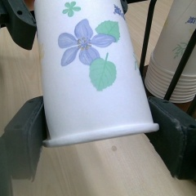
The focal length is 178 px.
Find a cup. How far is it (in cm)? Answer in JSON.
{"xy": [92, 73], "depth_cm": 6.4}
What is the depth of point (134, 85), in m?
0.07
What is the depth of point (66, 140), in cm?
6.1
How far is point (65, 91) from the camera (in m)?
0.07
